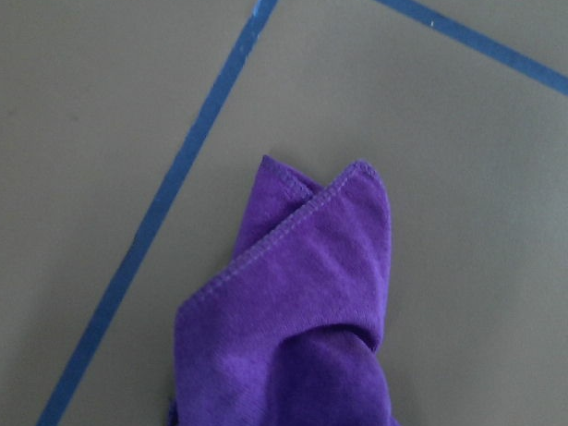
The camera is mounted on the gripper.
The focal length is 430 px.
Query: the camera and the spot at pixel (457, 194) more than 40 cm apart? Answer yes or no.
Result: No
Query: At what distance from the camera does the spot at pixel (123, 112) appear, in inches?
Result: 9.1
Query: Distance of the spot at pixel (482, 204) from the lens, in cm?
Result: 23.6
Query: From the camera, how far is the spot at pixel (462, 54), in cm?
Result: 24.0
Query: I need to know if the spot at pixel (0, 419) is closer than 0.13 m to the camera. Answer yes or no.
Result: No
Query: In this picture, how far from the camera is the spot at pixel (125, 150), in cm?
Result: 23.0
